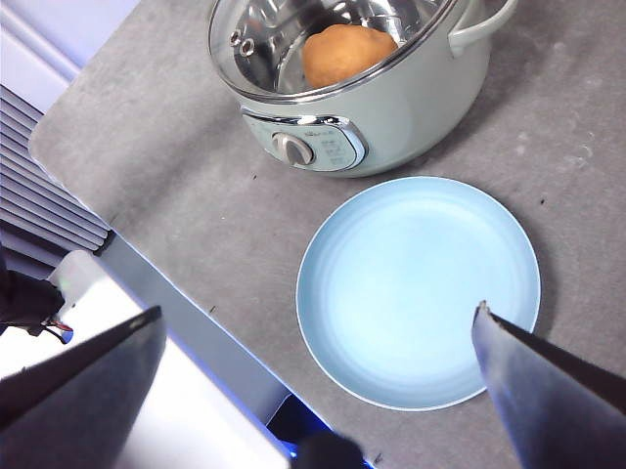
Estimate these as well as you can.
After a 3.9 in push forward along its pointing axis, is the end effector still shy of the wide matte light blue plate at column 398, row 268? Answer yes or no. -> Yes.
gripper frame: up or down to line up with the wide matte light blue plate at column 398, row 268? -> Down.
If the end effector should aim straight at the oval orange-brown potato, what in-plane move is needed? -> Right: 0.6 in; up: 3.1 in.
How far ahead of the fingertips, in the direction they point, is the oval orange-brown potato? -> About 12.1 in.
